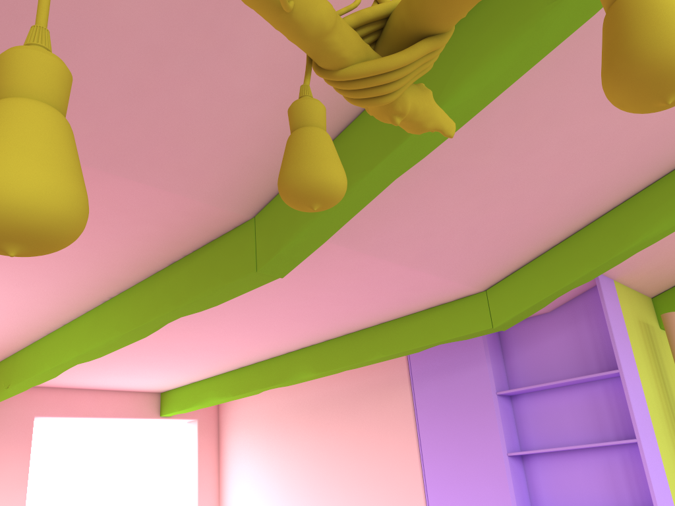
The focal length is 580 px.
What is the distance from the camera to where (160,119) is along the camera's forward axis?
208 centimetres

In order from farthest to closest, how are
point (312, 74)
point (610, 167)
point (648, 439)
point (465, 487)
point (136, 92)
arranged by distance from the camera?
point (465, 487)
point (648, 439)
point (610, 167)
point (312, 74)
point (136, 92)

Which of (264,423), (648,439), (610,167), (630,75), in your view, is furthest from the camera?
(264,423)

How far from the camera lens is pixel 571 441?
4.46 m

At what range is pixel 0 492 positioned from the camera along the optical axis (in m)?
5.36

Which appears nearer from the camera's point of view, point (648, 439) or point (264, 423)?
point (648, 439)

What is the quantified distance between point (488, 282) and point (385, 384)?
1937 mm

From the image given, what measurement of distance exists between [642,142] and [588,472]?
255cm

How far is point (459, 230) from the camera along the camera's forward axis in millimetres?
3298

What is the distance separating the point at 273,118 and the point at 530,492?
3.80 meters

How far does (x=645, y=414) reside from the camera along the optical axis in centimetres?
414

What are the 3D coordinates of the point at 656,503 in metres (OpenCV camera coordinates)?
(2.07, 1.58, 3.79)

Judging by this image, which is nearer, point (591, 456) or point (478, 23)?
point (478, 23)

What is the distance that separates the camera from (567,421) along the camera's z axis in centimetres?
452

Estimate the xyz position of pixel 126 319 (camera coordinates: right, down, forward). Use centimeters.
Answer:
(-122, 35, 336)

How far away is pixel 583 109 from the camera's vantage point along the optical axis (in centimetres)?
268

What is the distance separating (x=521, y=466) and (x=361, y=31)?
4429 mm

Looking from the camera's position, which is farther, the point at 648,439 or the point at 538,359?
the point at 538,359

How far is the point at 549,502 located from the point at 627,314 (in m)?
1.57

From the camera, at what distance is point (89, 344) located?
11.9 ft

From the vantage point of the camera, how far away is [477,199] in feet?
10.1

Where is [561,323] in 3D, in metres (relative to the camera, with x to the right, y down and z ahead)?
(1.81, 0.51, 4.70)

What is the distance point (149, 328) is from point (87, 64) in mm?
1794
